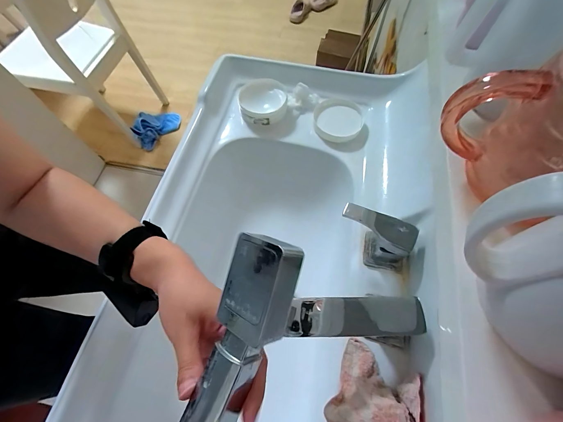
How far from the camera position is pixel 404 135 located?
53.5 centimetres

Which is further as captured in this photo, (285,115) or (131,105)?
(131,105)

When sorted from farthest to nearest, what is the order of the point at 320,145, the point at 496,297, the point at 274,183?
the point at 274,183 → the point at 320,145 → the point at 496,297

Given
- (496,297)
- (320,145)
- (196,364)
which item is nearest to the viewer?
(496,297)

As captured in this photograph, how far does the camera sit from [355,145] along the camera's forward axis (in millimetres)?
533

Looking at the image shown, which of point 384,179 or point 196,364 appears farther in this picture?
point 384,179

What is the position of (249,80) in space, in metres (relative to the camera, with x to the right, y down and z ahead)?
(-0.074, -0.300, 0.595)

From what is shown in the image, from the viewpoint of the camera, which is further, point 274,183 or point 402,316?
point 274,183

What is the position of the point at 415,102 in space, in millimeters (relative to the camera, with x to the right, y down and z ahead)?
(263, -213, 507)

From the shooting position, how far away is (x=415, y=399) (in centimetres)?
29.8

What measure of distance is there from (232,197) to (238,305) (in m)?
0.50

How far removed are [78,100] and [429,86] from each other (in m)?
1.74

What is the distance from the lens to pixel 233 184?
0.63 meters

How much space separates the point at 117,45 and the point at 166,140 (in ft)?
1.53

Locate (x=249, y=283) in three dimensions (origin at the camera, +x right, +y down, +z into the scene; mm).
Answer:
(-21, 47, 169)

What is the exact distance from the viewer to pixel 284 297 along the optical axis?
0.16 meters

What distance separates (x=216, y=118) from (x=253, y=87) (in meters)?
0.13

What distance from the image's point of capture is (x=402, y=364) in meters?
0.37

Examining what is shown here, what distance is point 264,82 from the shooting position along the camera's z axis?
22.33 inches

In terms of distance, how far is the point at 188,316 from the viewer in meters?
0.20

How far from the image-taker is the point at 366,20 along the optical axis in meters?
2.09

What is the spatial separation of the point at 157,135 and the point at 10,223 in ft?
4.28

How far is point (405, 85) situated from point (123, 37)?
1.35 m
